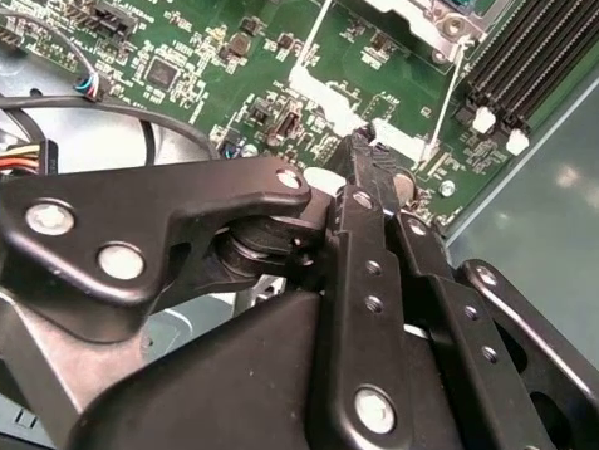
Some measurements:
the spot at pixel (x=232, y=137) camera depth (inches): 9.3
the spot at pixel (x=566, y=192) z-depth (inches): 7.9
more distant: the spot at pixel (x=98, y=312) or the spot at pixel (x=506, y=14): spot at pixel (x=506, y=14)
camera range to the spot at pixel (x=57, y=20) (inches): 8.2
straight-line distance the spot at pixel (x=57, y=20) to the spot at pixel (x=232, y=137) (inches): 3.5
